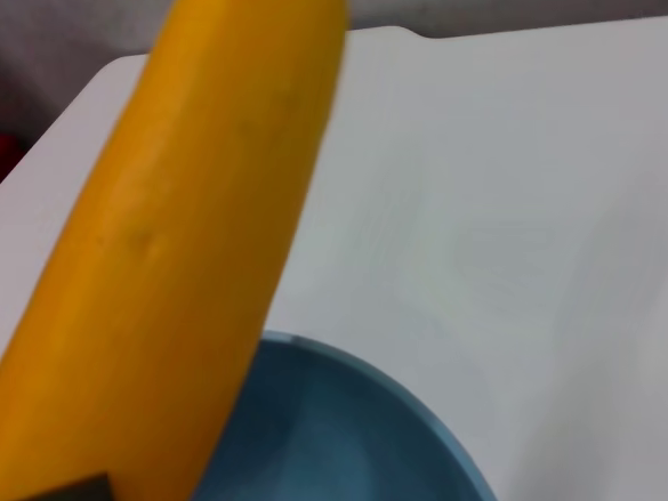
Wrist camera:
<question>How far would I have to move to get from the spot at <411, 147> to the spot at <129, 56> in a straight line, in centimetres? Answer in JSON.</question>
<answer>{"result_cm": 38.4}</answer>
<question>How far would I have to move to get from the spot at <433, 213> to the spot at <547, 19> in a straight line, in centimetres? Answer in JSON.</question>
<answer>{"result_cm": 19.3}</answer>
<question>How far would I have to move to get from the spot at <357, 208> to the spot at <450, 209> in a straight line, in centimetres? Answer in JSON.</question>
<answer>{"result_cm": 6.6}</answer>
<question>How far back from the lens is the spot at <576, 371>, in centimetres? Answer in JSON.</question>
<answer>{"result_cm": 31.1}</answer>
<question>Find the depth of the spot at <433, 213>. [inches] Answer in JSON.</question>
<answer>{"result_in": 16.4}</answer>
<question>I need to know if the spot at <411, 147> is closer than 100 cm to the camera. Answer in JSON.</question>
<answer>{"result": true}</answer>
